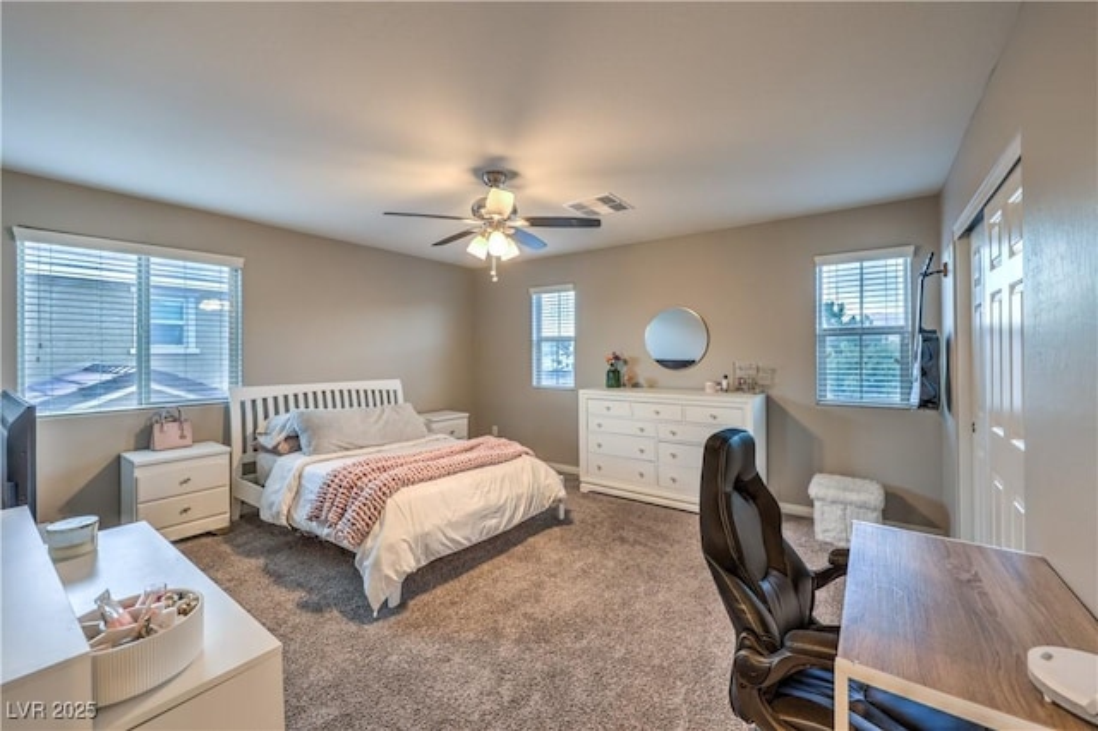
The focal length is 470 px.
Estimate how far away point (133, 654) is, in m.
1.087
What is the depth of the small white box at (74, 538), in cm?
182.9
